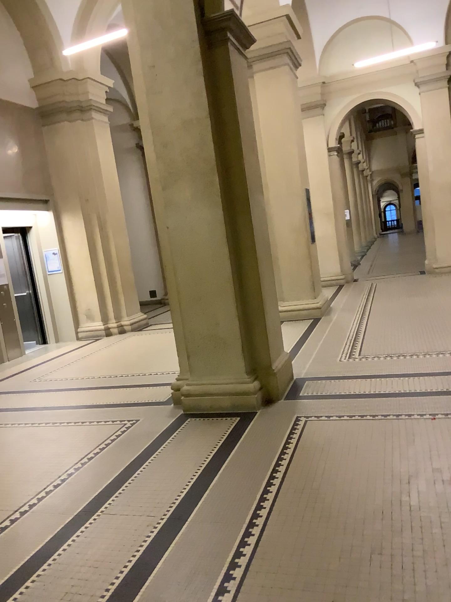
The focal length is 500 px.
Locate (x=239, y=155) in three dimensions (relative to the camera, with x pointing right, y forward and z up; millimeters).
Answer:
(128, 4195, 1170)

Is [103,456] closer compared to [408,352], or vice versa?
[103,456]

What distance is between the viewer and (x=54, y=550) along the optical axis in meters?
2.55

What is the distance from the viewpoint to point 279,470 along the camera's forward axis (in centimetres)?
300

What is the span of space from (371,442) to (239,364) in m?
1.38

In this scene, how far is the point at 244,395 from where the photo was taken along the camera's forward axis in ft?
13.9

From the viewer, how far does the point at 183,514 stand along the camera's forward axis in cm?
268

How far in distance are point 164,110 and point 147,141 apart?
0.97 ft

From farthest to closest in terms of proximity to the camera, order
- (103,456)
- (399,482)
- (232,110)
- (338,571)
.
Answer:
1. (232,110)
2. (103,456)
3. (399,482)
4. (338,571)

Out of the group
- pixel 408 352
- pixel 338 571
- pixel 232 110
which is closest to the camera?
pixel 338 571

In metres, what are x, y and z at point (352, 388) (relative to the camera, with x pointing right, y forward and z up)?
(1.10, 4.28, -0.80)

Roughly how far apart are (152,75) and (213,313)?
2.03m

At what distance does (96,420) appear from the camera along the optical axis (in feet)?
14.5

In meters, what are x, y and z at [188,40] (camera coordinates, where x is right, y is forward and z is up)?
(-0.29, 3.99, 2.04)

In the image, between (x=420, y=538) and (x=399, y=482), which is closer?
(x=420, y=538)

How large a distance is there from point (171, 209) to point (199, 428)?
71.8 inches

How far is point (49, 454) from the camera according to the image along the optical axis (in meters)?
3.82

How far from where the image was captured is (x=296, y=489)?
2.76 metres

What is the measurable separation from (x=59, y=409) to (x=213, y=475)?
244cm

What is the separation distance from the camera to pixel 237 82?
4.25m

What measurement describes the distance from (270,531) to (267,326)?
2.16 metres

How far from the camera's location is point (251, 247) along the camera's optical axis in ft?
14.1

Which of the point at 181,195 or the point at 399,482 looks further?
the point at 181,195
